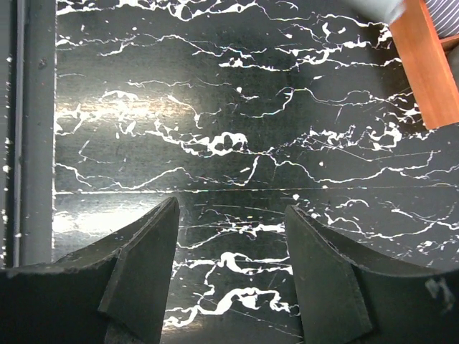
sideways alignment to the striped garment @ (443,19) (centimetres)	right by 23.5
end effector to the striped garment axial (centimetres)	24.6
